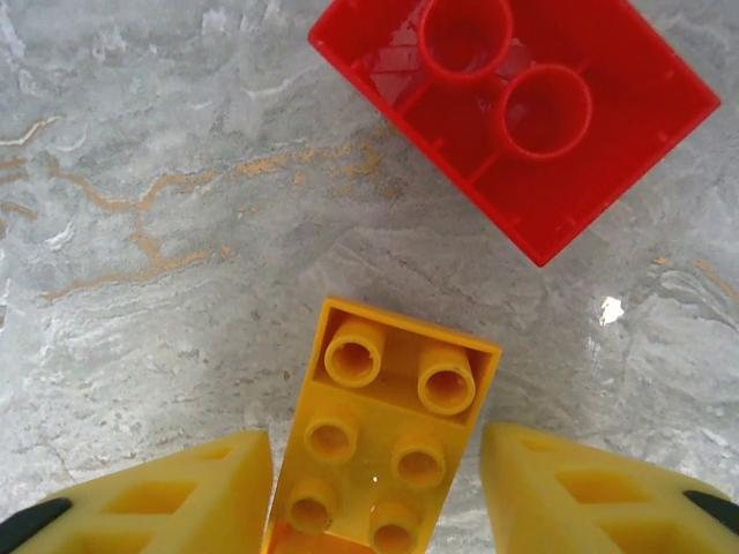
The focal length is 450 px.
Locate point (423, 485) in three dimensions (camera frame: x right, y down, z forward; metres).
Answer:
(0.010, 0.039, 0.083)

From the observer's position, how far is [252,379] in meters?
0.103

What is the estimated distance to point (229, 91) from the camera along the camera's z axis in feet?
0.290

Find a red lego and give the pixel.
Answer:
(520, 114)

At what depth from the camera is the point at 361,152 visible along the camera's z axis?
8.9 cm

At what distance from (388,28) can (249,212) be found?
0.152 ft

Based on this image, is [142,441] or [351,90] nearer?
[351,90]

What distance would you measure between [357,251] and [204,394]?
1.99 inches

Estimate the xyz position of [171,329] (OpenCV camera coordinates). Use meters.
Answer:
(-0.046, 0.012, 0.102)

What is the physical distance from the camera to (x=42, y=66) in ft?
0.299

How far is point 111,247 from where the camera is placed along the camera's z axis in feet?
0.325

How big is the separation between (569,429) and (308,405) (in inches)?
2.26

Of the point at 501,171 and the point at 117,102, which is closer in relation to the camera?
the point at 501,171

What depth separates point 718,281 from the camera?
8.7 cm

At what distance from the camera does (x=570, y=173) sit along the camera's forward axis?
0.216 ft

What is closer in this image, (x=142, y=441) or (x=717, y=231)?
(x=717, y=231)

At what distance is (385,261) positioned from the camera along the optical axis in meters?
0.093

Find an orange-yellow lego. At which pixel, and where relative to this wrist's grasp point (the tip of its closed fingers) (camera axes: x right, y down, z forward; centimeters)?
(386, 450), offset (0.2, -0.2, -0.8)
